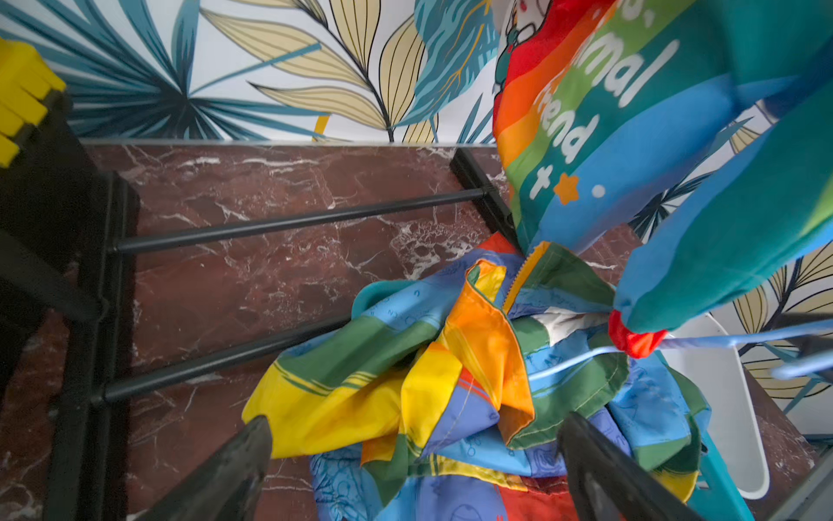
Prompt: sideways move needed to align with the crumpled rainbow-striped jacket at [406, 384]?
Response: 5 millimeters to the left.

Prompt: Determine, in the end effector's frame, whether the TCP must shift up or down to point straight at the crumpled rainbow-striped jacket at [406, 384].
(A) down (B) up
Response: (A)

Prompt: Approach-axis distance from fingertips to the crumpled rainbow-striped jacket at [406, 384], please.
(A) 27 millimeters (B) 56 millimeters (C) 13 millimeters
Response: (B)

